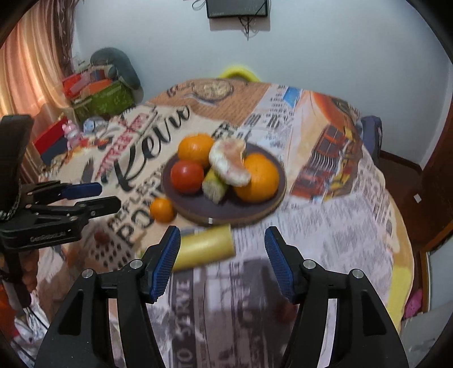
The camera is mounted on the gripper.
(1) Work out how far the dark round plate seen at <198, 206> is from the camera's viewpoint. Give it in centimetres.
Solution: It's about 23.5 cm away.
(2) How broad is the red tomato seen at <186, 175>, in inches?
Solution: Something like 1.8 in.
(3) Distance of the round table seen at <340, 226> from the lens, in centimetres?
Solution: 20.1 cm from the camera.
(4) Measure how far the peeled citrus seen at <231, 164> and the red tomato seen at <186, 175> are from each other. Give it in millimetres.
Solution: Around 60 mm.
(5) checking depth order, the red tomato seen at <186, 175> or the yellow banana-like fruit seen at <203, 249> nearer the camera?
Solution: Pretty sure it's the yellow banana-like fruit.
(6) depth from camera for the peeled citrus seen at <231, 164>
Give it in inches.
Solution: Around 8.3 in.
